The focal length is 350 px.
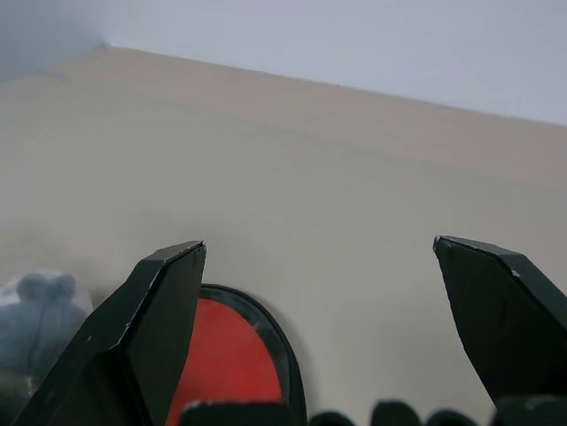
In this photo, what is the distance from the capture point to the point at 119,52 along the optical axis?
815 millimetres

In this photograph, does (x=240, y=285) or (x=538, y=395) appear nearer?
(x=538, y=395)

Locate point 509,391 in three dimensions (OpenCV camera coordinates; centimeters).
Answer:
(4.7, 3.7, 7.1)

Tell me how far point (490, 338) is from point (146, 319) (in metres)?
0.073

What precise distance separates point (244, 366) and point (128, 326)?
0.695 feet

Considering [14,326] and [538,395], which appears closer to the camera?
[538,395]

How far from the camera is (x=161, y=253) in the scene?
0.087 m

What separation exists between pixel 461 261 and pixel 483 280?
0.010 m

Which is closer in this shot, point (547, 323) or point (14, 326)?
point (547, 323)

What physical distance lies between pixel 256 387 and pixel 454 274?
0.627ft

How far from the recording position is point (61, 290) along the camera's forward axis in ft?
0.802

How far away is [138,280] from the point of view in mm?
71

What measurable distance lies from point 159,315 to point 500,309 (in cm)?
7.1

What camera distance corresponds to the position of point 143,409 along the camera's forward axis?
0.207ft

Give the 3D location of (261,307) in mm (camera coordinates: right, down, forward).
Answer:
(-14, 77, 283)

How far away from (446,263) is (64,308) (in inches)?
9.76

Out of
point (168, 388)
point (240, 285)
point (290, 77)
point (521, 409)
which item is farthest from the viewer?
point (290, 77)

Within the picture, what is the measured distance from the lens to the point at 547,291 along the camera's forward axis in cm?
6.6

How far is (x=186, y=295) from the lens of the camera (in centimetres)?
8.7

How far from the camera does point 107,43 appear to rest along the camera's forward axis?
2.783 feet

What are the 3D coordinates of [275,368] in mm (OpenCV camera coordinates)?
(-3, 111, 248)

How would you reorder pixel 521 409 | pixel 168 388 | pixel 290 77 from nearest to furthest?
pixel 521 409 < pixel 168 388 < pixel 290 77

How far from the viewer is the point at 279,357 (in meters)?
0.252
